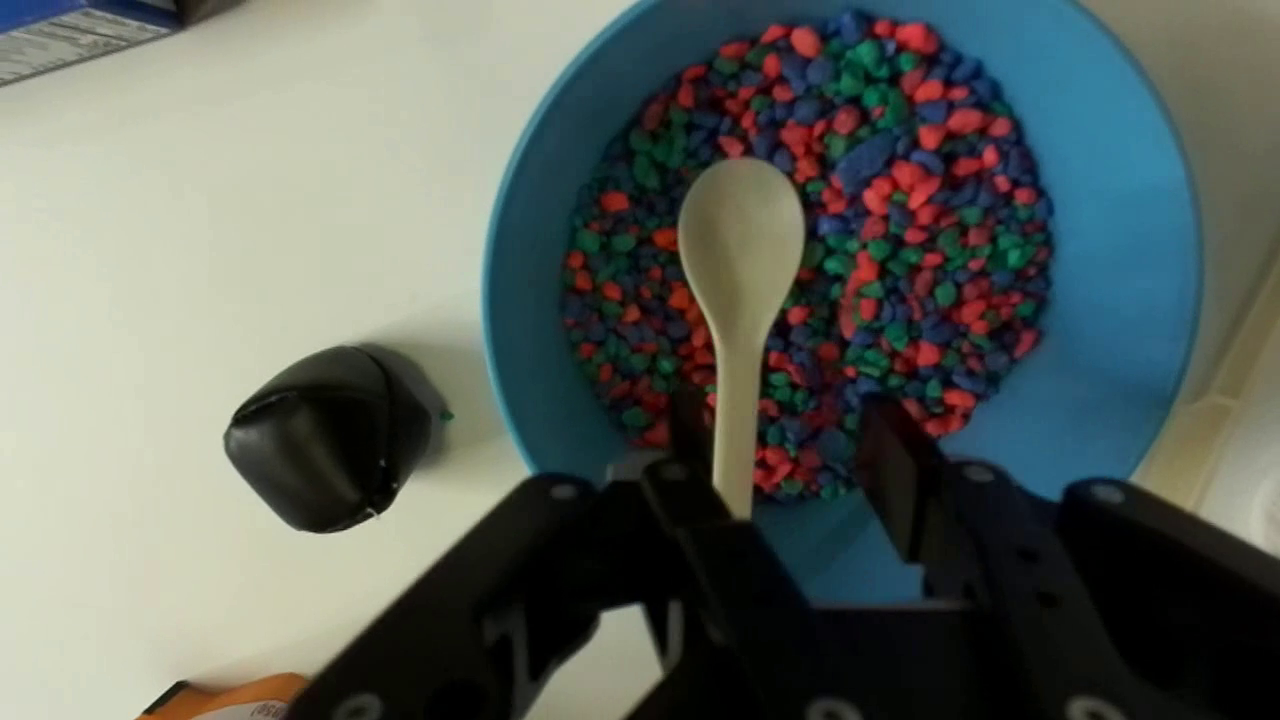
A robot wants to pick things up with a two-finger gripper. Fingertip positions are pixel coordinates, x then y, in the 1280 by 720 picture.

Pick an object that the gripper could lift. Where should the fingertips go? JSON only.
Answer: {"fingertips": [[268, 339], [423, 510]]}

